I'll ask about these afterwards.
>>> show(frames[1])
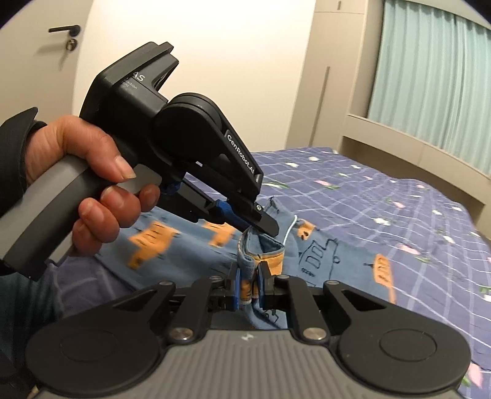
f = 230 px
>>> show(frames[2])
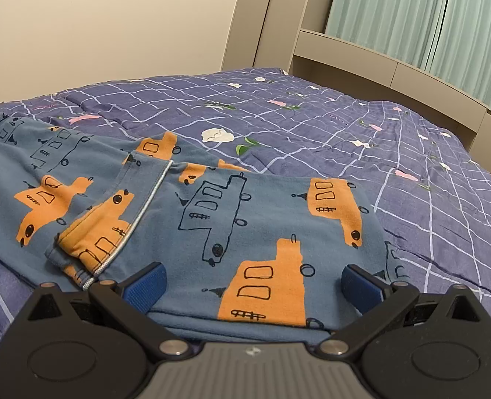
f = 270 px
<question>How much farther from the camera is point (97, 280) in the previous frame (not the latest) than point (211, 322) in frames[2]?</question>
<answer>76 millimetres.</answer>
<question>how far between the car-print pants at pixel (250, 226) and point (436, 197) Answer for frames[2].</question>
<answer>About 292 millimetres.</answer>
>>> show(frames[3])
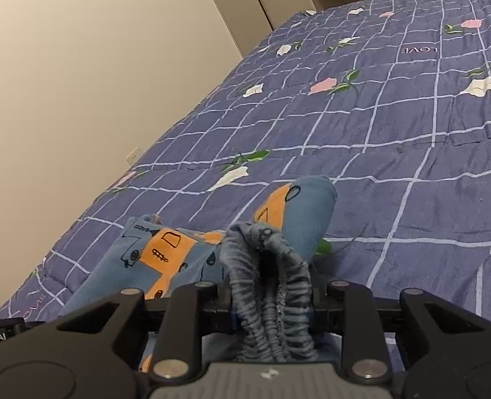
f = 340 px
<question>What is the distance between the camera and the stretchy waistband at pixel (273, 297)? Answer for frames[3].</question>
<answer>About 115 millimetres.</answer>
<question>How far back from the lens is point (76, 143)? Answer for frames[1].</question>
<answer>About 102 millimetres.</answer>
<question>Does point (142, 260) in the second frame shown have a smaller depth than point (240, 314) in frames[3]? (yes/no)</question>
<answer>No.</answer>
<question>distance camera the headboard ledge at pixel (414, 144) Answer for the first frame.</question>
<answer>About 1330 millimetres.</answer>
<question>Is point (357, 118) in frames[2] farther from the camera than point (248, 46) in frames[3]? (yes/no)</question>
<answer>No.</answer>
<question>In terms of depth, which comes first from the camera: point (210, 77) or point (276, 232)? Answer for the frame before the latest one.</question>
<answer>Point (276, 232).</answer>
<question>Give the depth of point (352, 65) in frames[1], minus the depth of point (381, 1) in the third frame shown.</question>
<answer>662 millimetres.</answer>
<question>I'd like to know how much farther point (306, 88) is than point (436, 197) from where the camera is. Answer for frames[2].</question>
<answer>About 686 millimetres.</answer>
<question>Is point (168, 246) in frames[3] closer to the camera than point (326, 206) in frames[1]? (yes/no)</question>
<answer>Yes.</answer>
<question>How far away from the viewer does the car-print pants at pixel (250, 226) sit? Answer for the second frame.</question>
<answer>About 179 millimetres.</answer>
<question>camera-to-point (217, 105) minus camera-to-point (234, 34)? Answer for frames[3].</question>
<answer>About -1225 millimetres.</answer>
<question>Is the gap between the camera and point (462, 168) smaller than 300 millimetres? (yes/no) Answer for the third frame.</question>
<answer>Yes.</answer>
